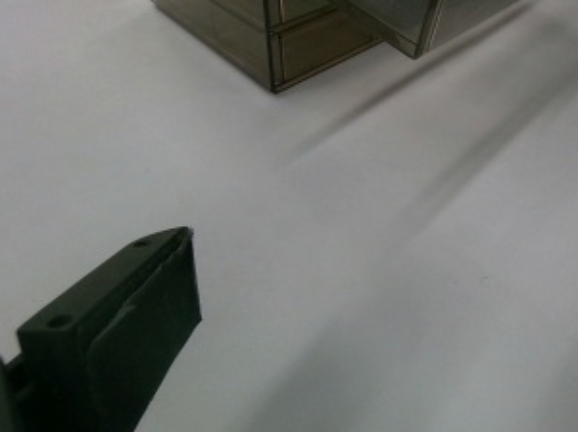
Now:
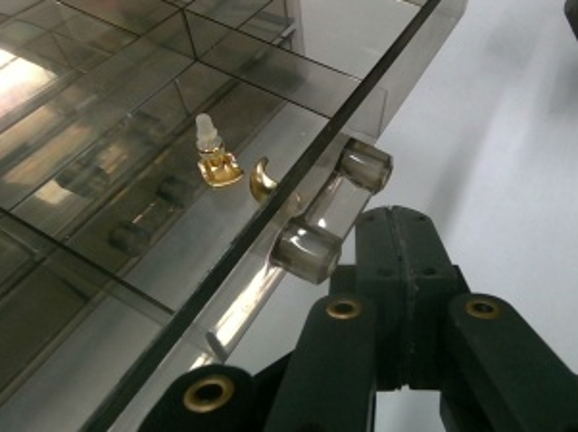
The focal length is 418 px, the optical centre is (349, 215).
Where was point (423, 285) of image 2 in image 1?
on the gripper
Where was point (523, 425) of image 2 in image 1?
on the gripper
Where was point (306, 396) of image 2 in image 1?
on the gripper
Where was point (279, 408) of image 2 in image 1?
on the gripper
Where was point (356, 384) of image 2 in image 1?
on the gripper
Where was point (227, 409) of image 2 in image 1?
on the gripper
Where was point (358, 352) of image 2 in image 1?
on the gripper
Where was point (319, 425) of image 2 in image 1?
on the gripper
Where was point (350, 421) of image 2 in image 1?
on the gripper
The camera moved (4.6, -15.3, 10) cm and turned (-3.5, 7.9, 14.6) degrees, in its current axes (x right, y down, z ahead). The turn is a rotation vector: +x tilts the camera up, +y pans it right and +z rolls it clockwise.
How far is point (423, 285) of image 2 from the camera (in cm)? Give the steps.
In image 1: it moves with the camera, so can't triangulate
Estimated depth ≈ 7.6 cm
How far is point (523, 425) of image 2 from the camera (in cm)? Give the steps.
In image 1: it moves with the camera, so can't triangulate
Estimated depth ≈ 4.7 cm
